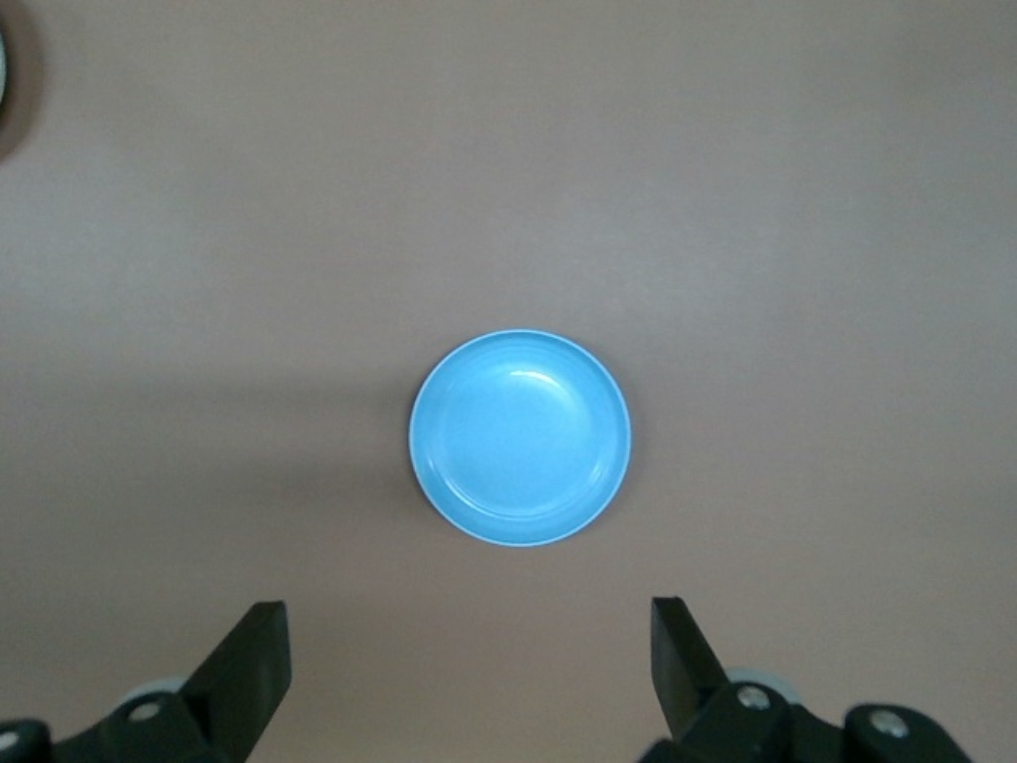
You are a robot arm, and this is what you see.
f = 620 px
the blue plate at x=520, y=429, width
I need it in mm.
197 millimetres

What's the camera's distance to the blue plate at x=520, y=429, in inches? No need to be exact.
22 inches

